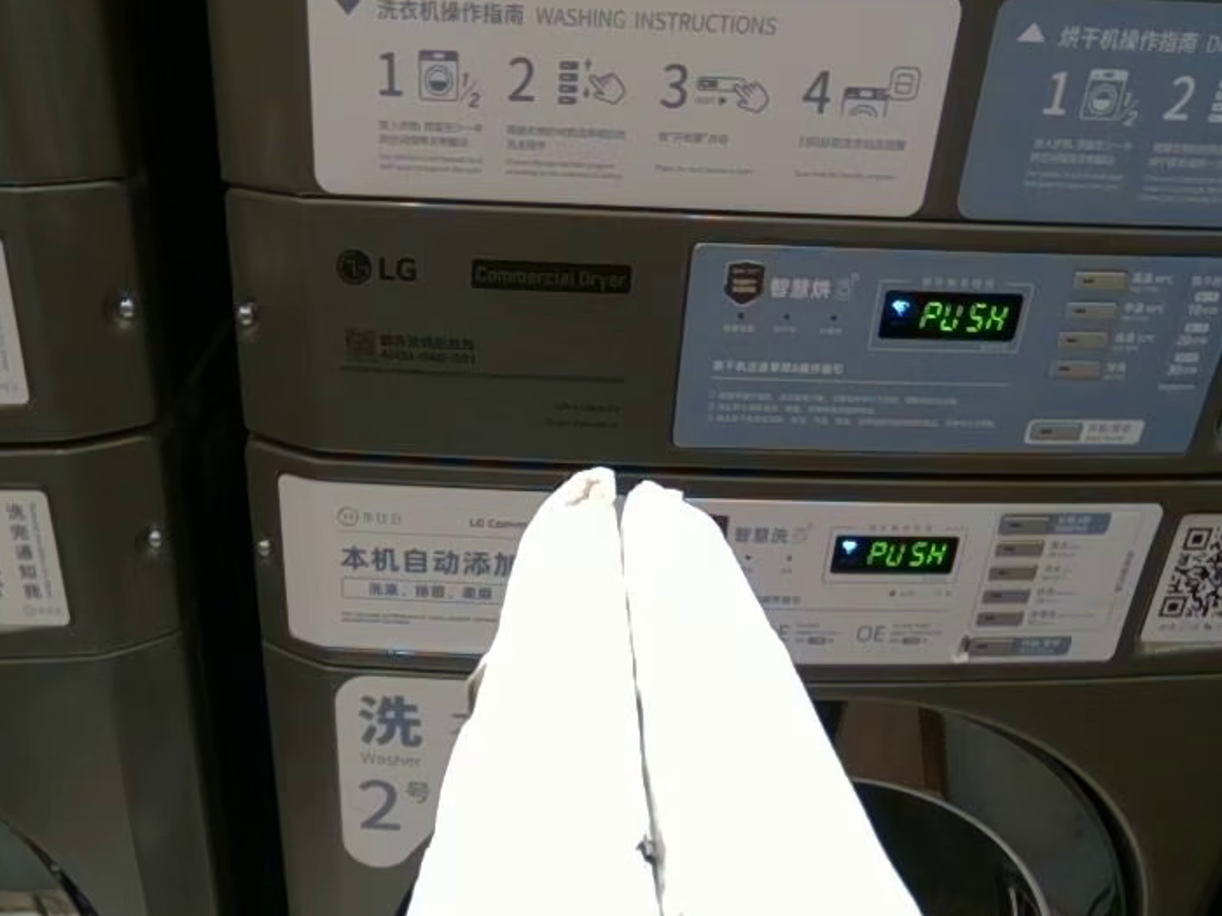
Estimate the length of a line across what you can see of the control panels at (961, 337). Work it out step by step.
Actual span ≈ 10.3 cm
Opposite edges: (959, 453), (964, 252)
Apparent span = √((964 − 959)² + (453 − 252)²) = 201 px
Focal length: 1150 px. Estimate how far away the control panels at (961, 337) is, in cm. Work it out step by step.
Distance from the camera = focal length × actual span / apparent span = 1150 × 10.3 / 201 = 58.9 cm
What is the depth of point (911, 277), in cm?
55.3
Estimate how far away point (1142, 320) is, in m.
0.571
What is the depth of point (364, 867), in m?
0.749
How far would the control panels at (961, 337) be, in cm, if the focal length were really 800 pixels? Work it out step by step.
Distance from the camera = focal length × actual span / apparent span = 800 × 10.3 / 201 = 41.0 cm
